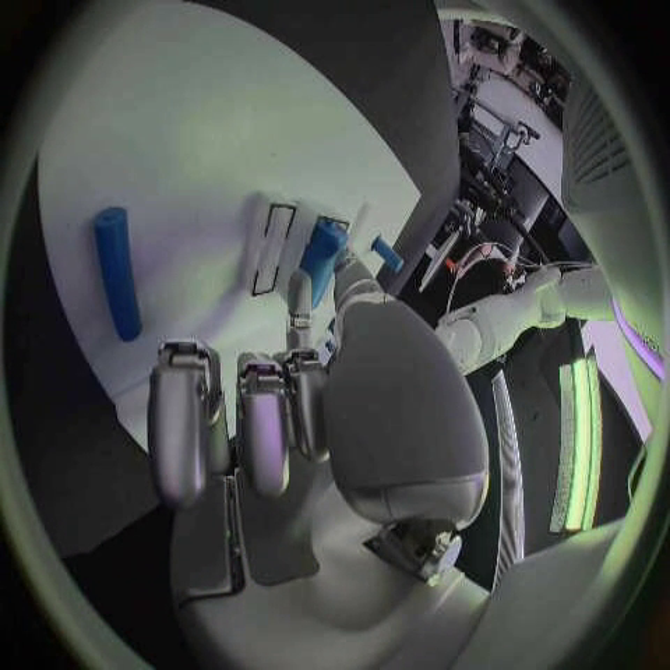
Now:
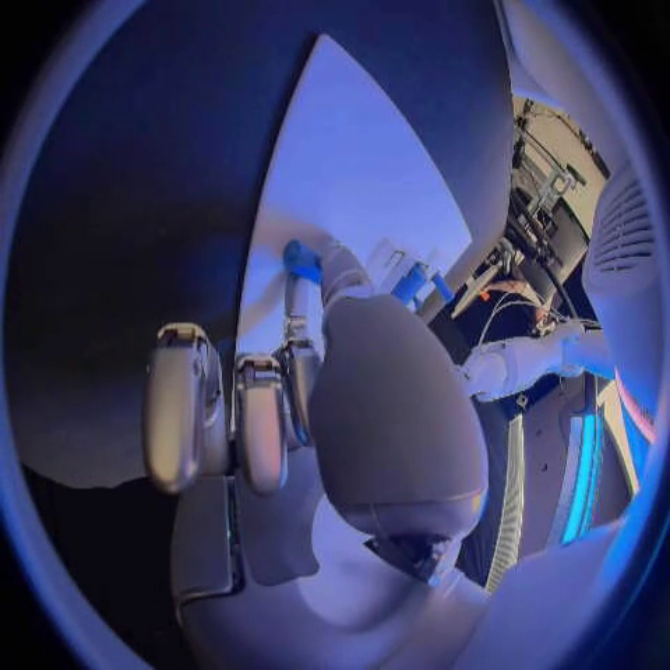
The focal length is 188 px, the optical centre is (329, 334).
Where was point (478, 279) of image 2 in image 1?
[440, 249]
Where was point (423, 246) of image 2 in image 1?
[341, 201]
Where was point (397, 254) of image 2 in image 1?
[279, 213]
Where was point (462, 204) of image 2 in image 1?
[390, 139]
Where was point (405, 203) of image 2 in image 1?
[272, 134]
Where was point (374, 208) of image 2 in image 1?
[210, 154]
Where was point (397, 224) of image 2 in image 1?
[270, 169]
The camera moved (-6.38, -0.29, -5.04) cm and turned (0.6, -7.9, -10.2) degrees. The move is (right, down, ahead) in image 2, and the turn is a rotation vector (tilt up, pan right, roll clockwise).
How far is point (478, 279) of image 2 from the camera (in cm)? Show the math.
In image 1: (440, 249)
Lens distortion: too large to triangulate
Depth ≈ 124.7 cm
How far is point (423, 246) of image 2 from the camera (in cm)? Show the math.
In image 1: (341, 201)
Lens distortion: too large to triangulate
Depth ≈ 19.4 cm
